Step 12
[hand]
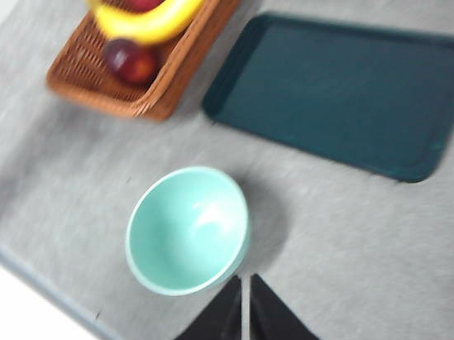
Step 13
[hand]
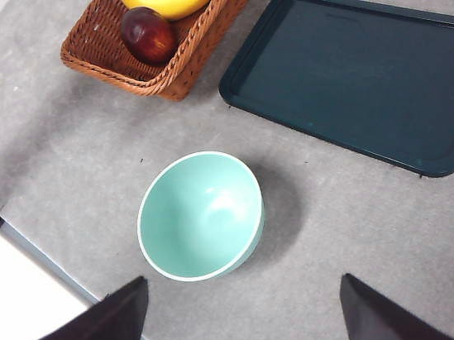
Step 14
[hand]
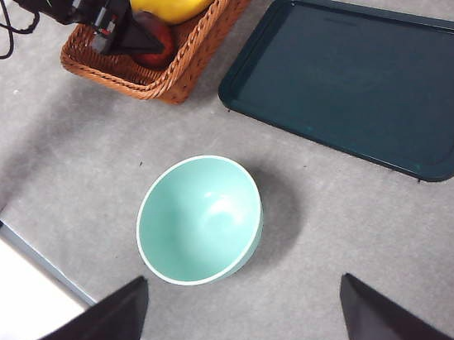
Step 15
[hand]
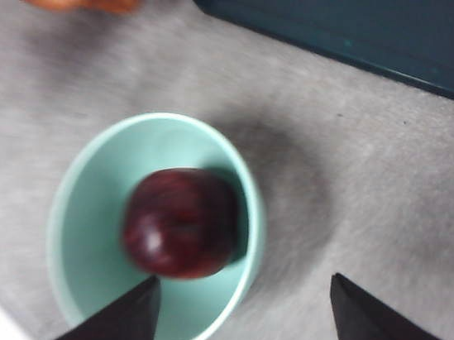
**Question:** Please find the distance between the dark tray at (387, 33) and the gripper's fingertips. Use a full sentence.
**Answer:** The dark tray at (387, 33) is located 16.1 centimeters from the end effector's fingertips.

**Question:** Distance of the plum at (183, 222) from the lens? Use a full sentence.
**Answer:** The plum at (183, 222) has a depth from the camera of 17.2 centimeters.

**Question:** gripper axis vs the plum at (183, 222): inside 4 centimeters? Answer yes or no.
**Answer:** Yes

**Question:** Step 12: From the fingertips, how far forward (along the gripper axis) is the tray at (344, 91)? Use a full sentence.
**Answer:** Along the tool axis, the tray at (344, 91) sits beyond the tool tip by 30.0 centimeters.

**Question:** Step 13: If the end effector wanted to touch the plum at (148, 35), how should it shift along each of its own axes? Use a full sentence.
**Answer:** Seen from the gripper's frame, the fingertips reach the plum at (148, 35) by moving 10.9 centimeters left, 9.0 centimeters up and 36.0 centimeters forward.

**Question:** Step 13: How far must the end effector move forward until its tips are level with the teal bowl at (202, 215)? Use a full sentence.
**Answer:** The approach depth from the fingertips to the teal bowl at (202, 215) is about 24.2 centimeters.

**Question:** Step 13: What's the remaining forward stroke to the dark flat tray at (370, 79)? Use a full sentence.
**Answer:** Along the gripper's pointing direction, the dark flat tray at (370, 79) lies ahead of the fingertips by 28.7 centimeters.

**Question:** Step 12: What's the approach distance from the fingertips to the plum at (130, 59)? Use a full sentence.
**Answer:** The forward offset of the plum at (130, 59) from the gripper's fingertips along the tool axis is 36.5 centimeters.

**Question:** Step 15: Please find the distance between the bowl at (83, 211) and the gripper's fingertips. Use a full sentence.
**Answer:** From the fingertips, the distance to the bowl at (83, 211) comes to 11.8 centimeters.

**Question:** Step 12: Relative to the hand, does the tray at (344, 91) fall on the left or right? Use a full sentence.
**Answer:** To grasp the tray at (344, 91), the jaws have to slide right.

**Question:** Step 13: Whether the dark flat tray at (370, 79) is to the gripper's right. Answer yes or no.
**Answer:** Yes

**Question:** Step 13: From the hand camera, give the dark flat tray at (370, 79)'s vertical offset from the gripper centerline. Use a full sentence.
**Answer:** For the arm to point straight at the dark flat tray at (370, 79), its up/down shift in the gripper's own frame is 4.7 centimeters up.

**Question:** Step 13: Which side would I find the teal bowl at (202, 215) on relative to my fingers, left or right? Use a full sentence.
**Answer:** Relative to my fingers, the teal bowl at (202, 215) is on my left.

